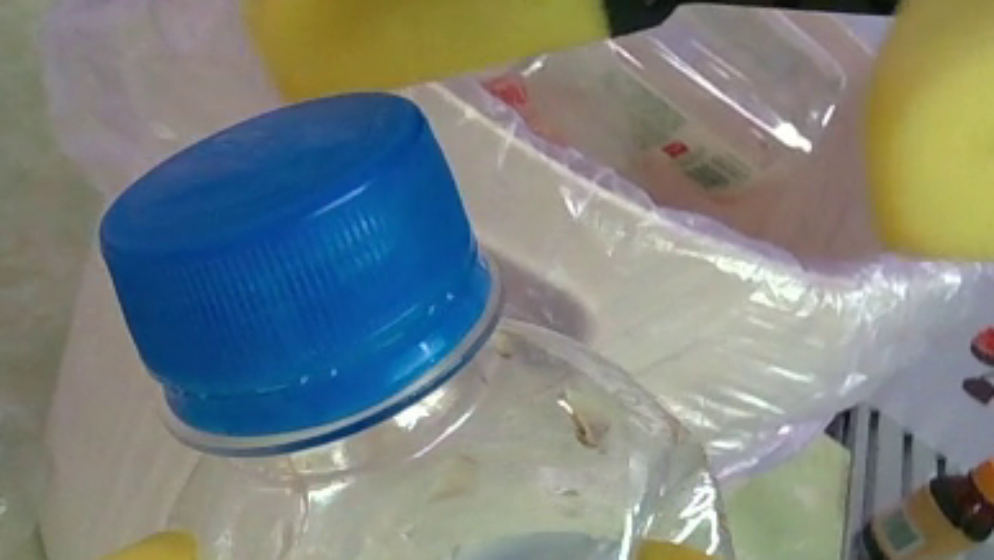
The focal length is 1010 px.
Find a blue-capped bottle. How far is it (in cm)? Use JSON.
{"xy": [422, 497], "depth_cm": 7.7}
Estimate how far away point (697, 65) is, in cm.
39.0
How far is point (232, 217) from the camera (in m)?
0.07
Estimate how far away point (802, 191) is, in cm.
36.7
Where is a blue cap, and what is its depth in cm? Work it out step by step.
Pixel: (296, 271)
Opposite edges: (134, 341), (463, 209)
Size in pixels = sqrt((463 - 134)^2 + (341 - 209)^2) = 354 px
Real size: about 2.8 cm
Depth = focal length * real size / size in pixels = 1010 * 2.8 / 354 = 8.0 cm
